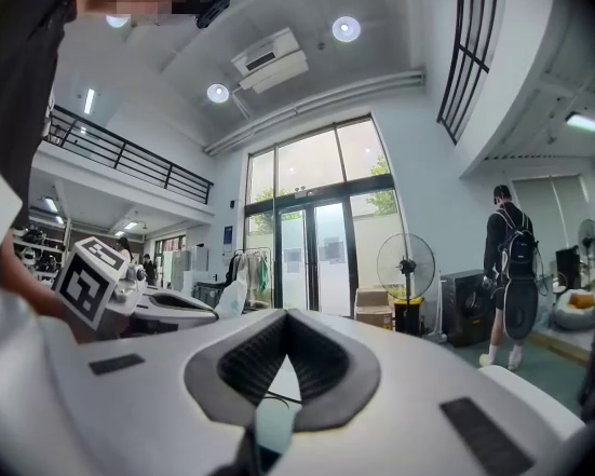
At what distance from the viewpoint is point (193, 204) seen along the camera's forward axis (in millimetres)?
3753

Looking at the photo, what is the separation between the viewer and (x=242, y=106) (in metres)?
3.44

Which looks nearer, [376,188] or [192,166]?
[376,188]

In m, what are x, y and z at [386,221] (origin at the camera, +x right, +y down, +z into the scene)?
(1.667, -0.288, 2.880)

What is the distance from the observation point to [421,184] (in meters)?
2.42

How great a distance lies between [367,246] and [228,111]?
208.51 inches

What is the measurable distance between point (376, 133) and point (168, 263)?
705.7cm

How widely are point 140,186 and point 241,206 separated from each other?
2.46 metres

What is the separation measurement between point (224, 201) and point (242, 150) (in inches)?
64.66

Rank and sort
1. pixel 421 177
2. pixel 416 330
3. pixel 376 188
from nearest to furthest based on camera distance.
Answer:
pixel 416 330, pixel 421 177, pixel 376 188

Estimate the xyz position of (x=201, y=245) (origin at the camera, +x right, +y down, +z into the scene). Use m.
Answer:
(-2.611, 0.234, 4.032)

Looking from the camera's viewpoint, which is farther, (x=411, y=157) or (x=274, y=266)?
(x=274, y=266)

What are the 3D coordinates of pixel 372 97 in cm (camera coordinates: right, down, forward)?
(185.5, -332.4, 296.6)

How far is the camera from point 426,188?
2383 millimetres

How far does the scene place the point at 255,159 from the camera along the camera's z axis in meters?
4.47

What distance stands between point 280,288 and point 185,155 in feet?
14.66

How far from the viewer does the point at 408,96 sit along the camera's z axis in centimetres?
258.8

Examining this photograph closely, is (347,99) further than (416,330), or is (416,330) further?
(347,99)

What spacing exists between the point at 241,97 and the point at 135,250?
773.4cm

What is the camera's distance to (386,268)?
76.25 inches

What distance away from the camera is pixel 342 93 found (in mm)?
2935

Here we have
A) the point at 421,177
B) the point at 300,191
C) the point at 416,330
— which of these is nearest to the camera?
the point at 416,330

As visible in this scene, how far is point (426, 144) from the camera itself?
2.41m
